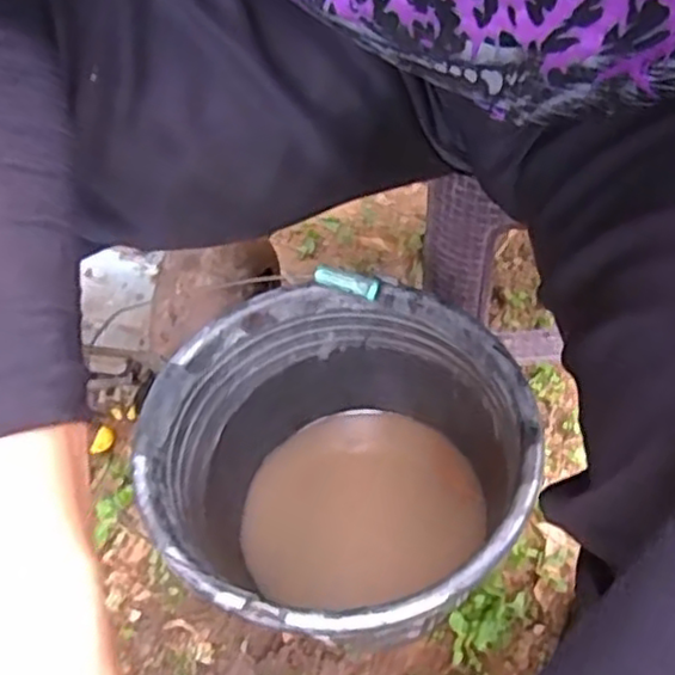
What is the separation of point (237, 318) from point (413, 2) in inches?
14.75

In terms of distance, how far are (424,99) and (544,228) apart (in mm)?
126

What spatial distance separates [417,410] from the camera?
0.701m

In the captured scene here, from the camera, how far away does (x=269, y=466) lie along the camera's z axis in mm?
705

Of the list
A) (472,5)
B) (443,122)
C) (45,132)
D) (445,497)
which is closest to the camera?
(472,5)

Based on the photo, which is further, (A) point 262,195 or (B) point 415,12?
(A) point 262,195

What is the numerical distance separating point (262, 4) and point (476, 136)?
13.8 centimetres

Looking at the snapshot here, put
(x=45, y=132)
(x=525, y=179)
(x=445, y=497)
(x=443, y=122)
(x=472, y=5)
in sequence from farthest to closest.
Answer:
(x=445, y=497) > (x=443, y=122) > (x=525, y=179) > (x=45, y=132) > (x=472, y=5)

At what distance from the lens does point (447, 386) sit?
25.65 inches

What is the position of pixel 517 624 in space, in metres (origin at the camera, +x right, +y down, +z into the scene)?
(0.155, 0.245, 0.659)

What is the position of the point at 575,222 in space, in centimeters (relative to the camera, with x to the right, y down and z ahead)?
(11.3, -5.5, 35.9)

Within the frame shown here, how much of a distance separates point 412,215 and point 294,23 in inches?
20.41

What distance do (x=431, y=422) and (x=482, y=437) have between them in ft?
0.168

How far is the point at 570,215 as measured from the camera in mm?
368

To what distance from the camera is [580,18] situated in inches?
10.47

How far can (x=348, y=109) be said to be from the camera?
456 millimetres

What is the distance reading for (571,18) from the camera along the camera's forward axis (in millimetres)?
267

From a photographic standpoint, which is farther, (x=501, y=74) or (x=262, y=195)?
(x=262, y=195)

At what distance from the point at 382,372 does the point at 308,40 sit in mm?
320

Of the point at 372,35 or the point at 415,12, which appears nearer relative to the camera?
the point at 415,12

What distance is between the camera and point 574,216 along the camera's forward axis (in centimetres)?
36.3

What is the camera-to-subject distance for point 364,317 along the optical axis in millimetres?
637

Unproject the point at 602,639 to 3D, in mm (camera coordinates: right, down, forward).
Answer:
(41, 47, 117)
